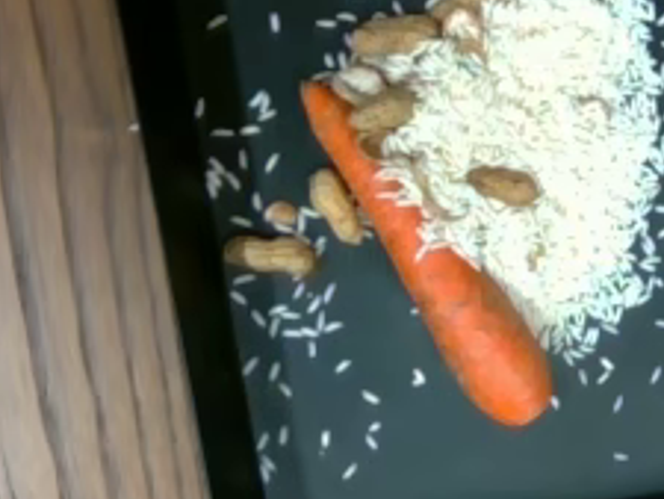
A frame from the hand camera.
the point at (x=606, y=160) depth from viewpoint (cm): 31.7
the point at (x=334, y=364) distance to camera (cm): 33.4
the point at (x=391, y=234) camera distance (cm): 30.8
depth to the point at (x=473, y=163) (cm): 30.6
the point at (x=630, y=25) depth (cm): 31.5
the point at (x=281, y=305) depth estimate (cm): 33.2
